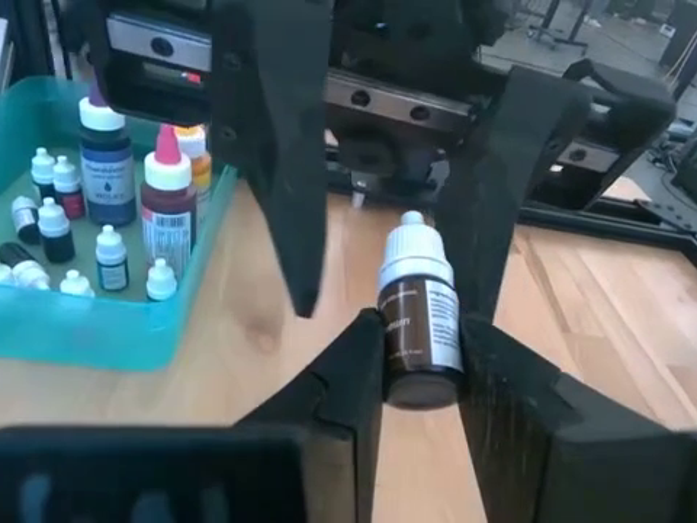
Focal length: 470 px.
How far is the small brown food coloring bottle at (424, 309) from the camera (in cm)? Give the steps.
Actual size: about 1.7 cm
Edge pixels: (381, 313), (458, 307)
Size in the image = sqrt((458 - 381)^2 + (313 - 307)^2) = 77 px
Depth = focal length * actual size / size in the image = 470 * 1.7 / 77 = 10.4 cm
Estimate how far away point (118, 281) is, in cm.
31.8
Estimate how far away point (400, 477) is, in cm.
27.3
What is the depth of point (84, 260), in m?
0.34
